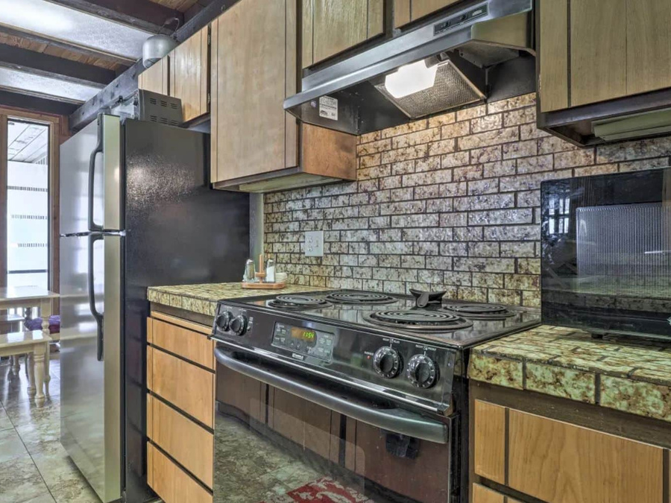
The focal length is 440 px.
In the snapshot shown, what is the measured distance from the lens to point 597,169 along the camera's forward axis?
1.36m

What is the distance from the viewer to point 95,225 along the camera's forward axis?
6.80 feet

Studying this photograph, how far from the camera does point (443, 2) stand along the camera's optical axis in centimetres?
133

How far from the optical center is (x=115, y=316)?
207cm

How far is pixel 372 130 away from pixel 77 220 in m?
1.60

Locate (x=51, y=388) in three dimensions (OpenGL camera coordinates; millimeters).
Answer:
(-2409, -1165, -3728)

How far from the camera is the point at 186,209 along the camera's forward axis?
2.28 meters

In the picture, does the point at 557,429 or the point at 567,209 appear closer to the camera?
the point at 557,429

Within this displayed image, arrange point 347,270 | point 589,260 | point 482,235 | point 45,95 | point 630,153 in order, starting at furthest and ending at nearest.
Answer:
point 45,95 → point 347,270 → point 482,235 → point 630,153 → point 589,260

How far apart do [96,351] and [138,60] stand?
2.77 meters

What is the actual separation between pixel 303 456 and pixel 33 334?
327 cm

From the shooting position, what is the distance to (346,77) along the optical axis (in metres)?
1.45

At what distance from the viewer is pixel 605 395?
2.46 feet

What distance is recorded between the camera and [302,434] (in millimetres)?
1231

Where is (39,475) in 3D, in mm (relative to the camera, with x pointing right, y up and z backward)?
(-1581, -1194, -2342)

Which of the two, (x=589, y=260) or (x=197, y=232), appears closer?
(x=589, y=260)

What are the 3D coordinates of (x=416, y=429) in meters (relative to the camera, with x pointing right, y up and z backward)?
(0.17, -0.37, -0.92)

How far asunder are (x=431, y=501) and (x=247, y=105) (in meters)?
1.76

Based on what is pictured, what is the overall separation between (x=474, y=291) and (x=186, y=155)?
5.23 feet

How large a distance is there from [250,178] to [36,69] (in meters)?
3.22

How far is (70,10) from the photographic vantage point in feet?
9.44

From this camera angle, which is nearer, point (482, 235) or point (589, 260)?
point (589, 260)

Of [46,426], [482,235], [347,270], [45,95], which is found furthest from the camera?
[45,95]
